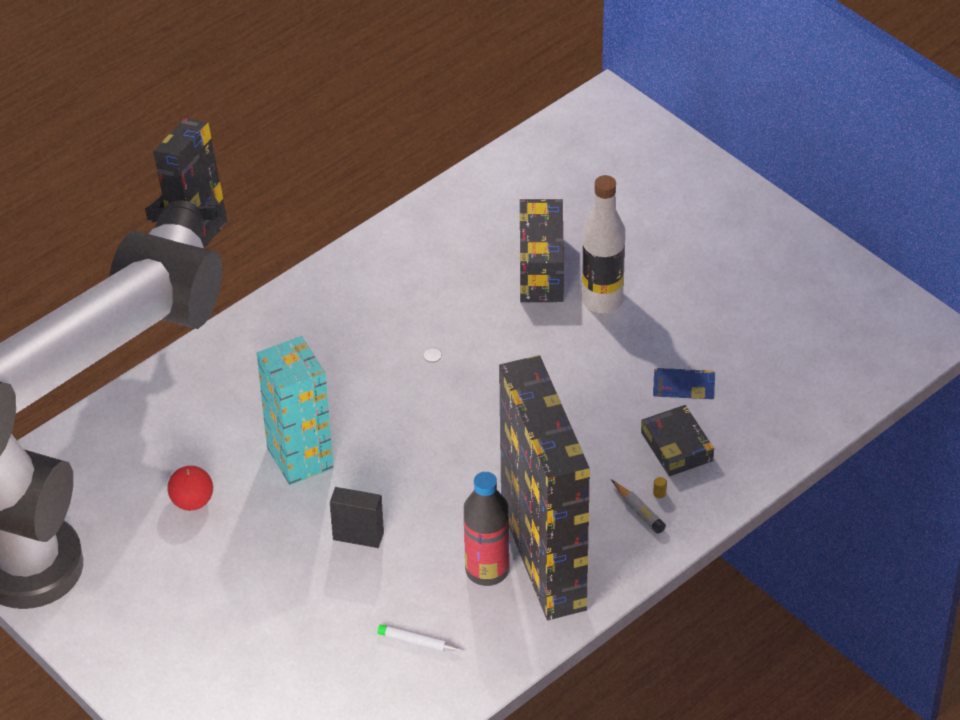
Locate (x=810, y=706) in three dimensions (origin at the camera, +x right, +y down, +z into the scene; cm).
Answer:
(55.5, 58.2, 466.3)

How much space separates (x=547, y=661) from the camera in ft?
11.73

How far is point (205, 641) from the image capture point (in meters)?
3.61

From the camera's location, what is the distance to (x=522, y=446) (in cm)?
351.4

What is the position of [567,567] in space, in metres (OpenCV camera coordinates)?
(0.112, 0.266, 3.550)

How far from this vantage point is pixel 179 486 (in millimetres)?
3719

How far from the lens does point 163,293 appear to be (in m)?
3.67

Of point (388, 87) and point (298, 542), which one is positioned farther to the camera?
point (388, 87)

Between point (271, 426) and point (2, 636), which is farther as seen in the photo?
point (2, 636)

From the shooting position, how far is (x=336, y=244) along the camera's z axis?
13.449 feet

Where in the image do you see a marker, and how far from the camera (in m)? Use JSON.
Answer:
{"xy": [415, 638], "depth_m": 3.589}

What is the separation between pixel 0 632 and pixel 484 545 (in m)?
1.48

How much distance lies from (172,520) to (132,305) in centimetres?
32.1

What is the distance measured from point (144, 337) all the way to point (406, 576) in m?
1.71

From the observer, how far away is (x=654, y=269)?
4.05 meters

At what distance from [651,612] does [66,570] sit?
1.44 m

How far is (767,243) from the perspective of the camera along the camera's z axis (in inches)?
160.90

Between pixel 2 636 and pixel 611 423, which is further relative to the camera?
pixel 2 636
